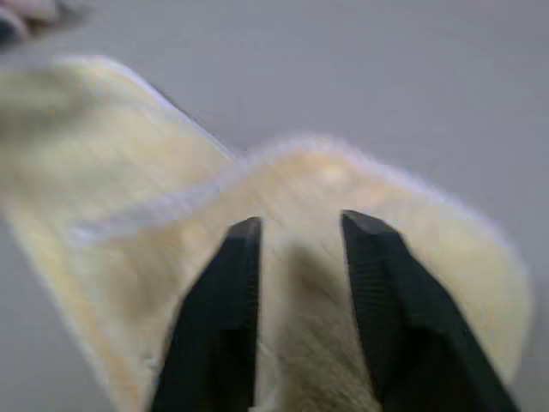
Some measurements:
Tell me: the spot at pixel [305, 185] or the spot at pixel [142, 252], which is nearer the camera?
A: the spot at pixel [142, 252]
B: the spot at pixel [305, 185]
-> A: the spot at pixel [142, 252]
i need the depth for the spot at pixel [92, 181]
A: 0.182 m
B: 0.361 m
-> A: 0.182 m
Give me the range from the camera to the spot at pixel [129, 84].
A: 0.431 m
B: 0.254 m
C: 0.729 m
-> B: 0.254 m
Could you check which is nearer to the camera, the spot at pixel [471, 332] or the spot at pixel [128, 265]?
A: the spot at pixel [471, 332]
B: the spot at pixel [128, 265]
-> A: the spot at pixel [471, 332]
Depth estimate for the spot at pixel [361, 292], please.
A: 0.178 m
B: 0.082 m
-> B: 0.082 m
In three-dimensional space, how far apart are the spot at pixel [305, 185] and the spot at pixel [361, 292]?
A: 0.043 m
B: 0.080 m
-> B: 0.080 m
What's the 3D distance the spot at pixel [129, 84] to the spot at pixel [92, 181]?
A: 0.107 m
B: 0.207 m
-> A: 0.107 m
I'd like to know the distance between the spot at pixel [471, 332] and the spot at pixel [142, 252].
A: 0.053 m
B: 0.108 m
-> B: 0.108 m
